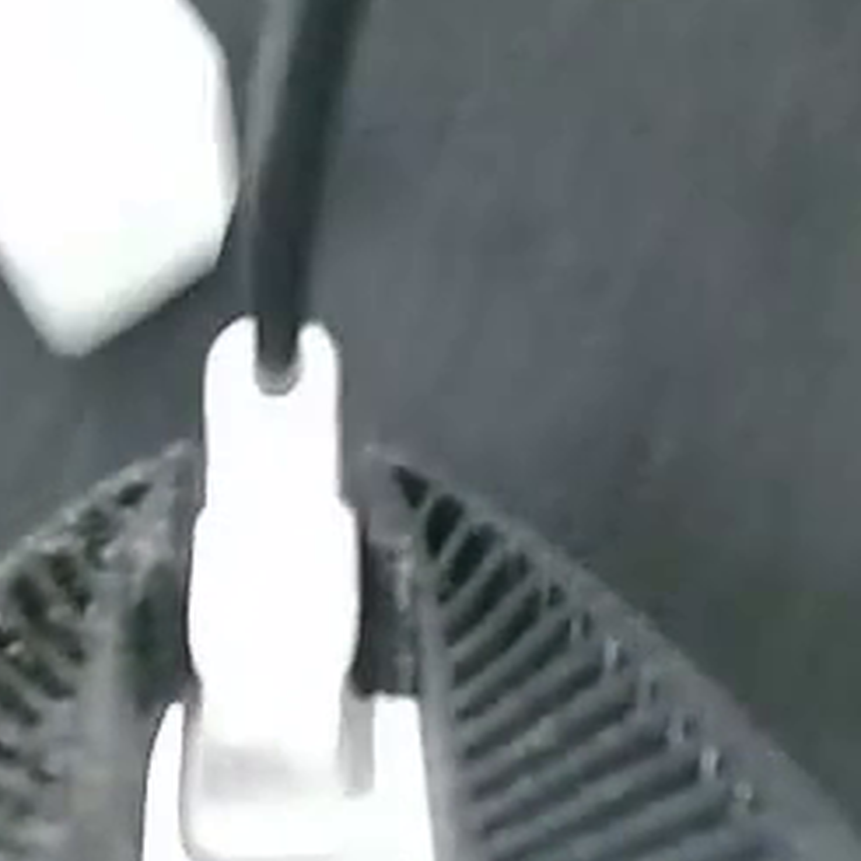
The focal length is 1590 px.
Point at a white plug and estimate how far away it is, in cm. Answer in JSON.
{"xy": [271, 572], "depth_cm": 11.9}
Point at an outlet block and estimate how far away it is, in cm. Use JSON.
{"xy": [5, 85], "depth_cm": 14.2}
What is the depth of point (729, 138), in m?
0.18
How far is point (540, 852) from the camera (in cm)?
9.0
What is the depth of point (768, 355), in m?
0.17
